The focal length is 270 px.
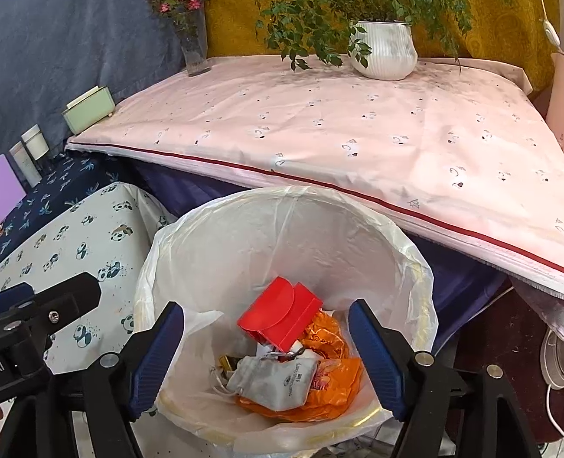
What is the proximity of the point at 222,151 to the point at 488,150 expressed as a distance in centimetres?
35.1

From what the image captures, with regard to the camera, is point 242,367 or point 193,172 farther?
point 193,172

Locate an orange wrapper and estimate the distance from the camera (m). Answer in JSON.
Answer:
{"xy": [334, 397], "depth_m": 0.226}

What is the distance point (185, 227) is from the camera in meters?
0.265

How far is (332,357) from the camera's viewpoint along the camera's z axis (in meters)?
0.318

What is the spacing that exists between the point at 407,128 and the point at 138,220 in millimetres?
404

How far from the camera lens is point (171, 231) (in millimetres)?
255

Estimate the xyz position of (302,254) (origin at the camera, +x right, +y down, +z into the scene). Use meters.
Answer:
(0.026, 0.032, 0.336)

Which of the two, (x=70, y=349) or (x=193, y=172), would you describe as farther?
(x=193, y=172)

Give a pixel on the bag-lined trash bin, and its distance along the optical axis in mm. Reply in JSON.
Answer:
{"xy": [415, 267], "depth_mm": 190}

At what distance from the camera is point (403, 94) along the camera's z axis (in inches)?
16.28

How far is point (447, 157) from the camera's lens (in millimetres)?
254

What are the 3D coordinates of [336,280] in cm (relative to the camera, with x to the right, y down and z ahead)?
(7.1, 6.7, 34.0)

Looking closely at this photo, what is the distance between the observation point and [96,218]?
0.349 meters

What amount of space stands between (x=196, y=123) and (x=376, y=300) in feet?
1.228

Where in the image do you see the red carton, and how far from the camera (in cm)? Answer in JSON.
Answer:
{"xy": [279, 320], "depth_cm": 31.7}

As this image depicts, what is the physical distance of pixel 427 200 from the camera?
0.211 meters

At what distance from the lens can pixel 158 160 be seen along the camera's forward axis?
39.8cm

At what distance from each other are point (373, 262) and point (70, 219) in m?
0.478
